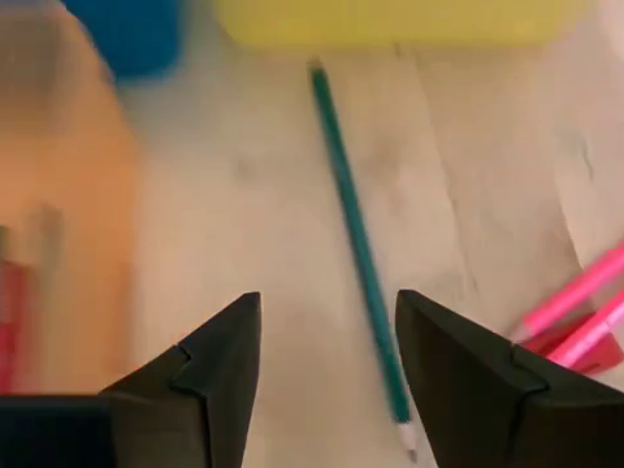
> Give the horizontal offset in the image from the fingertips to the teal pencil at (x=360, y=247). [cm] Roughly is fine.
Right by 2 centimetres.
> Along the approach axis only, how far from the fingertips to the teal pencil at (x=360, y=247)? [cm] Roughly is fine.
Roughly 7 centimetres.
